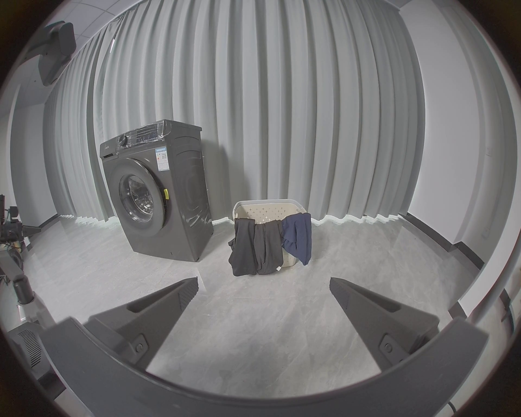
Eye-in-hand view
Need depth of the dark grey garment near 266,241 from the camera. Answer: 64.5 cm
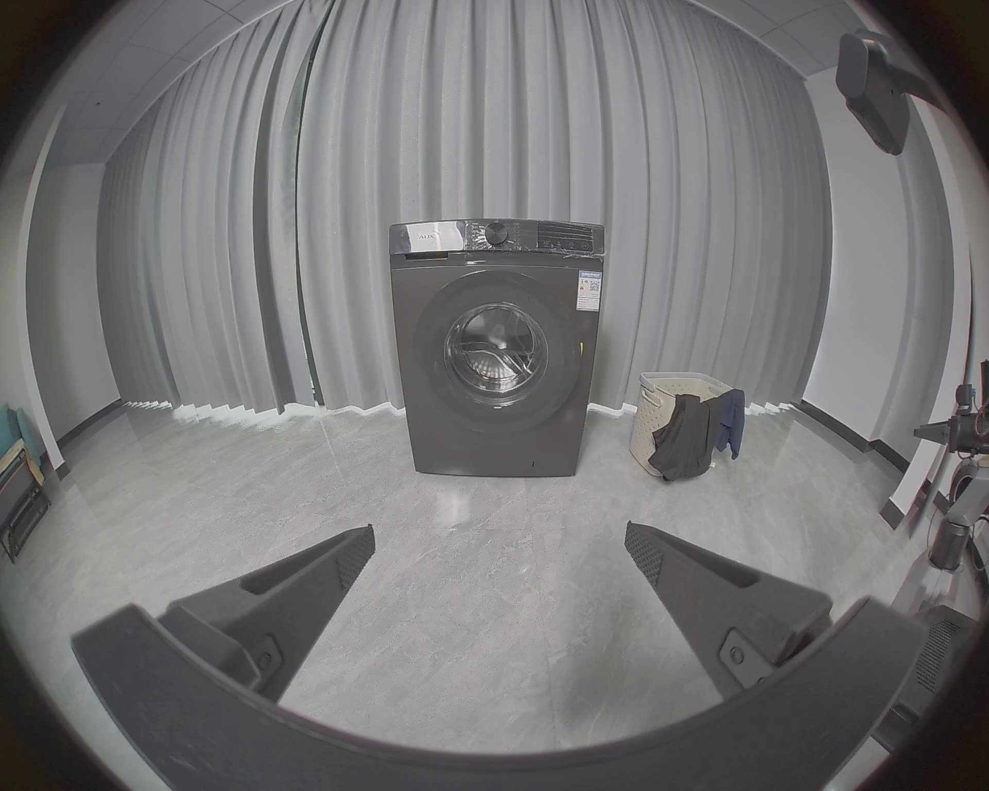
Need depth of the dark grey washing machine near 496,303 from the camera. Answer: 68.9 cm
